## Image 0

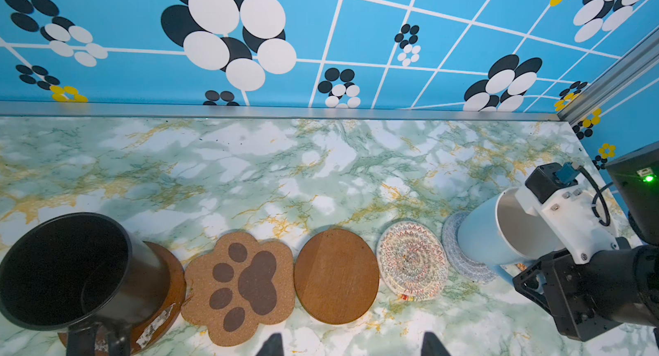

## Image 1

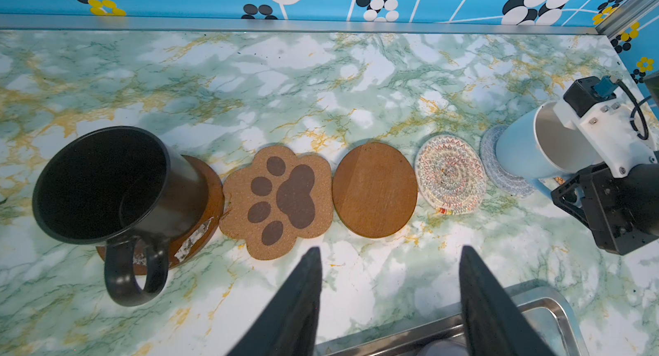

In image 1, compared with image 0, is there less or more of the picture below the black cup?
more

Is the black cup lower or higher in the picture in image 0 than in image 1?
lower

